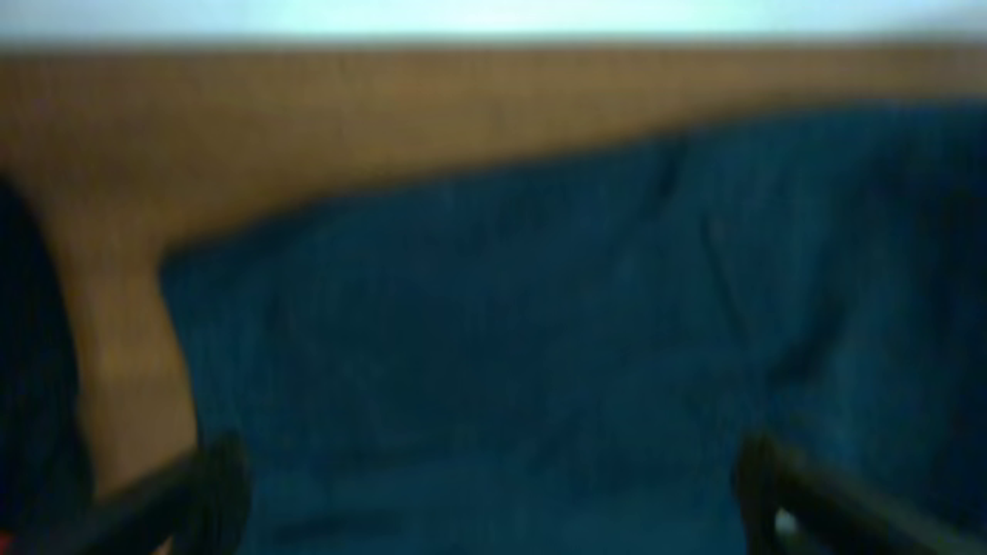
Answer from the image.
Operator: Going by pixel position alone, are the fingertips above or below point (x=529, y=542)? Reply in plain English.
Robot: The fingertips appear above point (x=529, y=542) in the image.
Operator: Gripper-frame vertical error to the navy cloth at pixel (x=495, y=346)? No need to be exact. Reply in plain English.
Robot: Move the gripper 0.05 meters down.
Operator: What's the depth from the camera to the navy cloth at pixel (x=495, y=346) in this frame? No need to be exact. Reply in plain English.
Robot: Close to 0.22 meters.
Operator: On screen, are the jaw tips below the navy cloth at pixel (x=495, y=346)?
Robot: Yes.
